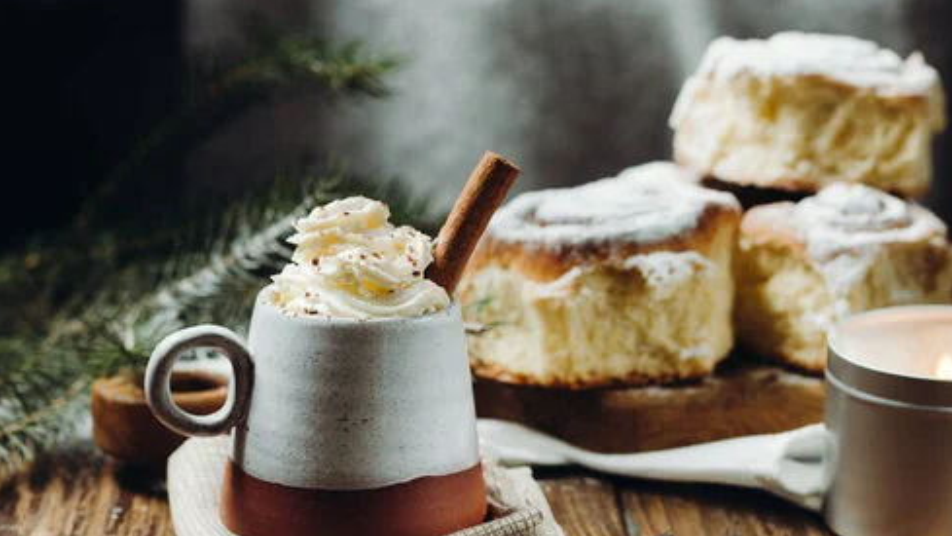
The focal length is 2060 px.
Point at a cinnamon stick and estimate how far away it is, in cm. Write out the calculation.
Location: (470, 219)
Edge pixels: (437, 281), (503, 156)
Span in pixels = sqrt((503 - 437)**2 + (281 - 156)**2) = 141 px
Real span ~ 4.9 cm
Depth = focal length * real span / span in pixels = 2060 * 4.9 / 141 = 71.6 cm
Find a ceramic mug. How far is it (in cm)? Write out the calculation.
Location: (339, 429)
Edge pixels: (145, 379), (479, 464)
Span in pixels = sqrt((479 - 145)**2 + (464 - 379)**2) = 345 px
Real span ~ 11.5 cm
Depth = focal length * real span / span in pixels = 2060 * 11.5 / 345 = 68.7 cm
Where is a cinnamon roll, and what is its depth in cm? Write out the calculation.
Location: (604, 283)
Edge pixels: (468, 318), (732, 248)
Span in pixels = sqrt((732 - 468)**2 + (318 - 248)**2) = 273 px
Real span ~ 10.6 cm
Depth = focal length * real span / span in pixels = 2060 * 10.6 / 273 = 80.0 cm
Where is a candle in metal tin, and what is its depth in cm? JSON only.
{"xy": [943, 431], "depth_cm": 71.7}
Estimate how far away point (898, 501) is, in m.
0.73
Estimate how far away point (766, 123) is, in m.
0.85
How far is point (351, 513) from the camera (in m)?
0.69
